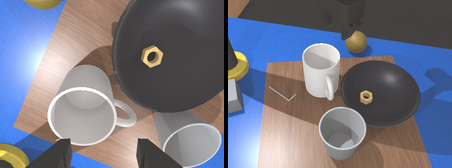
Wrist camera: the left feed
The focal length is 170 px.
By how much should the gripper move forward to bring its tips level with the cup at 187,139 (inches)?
5.4 inches

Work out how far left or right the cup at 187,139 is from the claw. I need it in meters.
right by 0.142 meters

